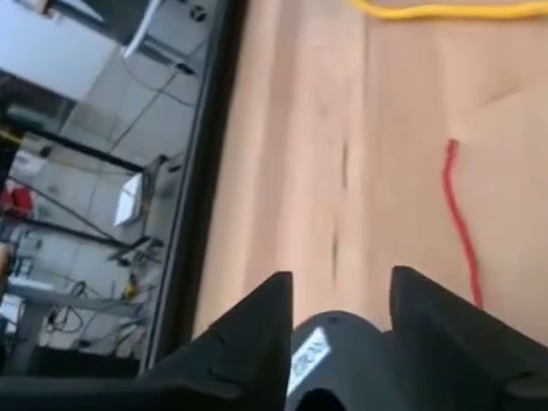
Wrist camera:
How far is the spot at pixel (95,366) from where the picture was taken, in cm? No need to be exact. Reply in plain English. The spot at pixel (95,366) is at a depth of 222 centimeters.
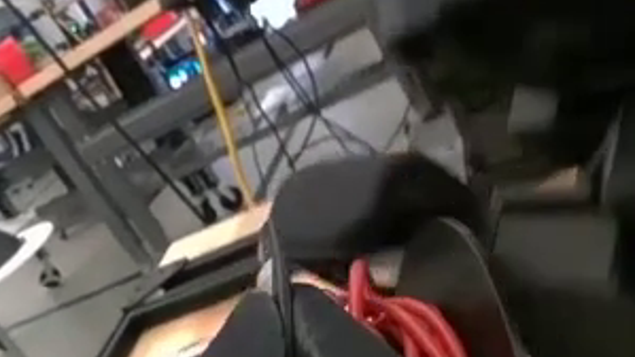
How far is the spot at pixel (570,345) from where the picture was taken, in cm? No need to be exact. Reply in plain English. The spot at pixel (570,345) is at a depth of 12 centimeters.
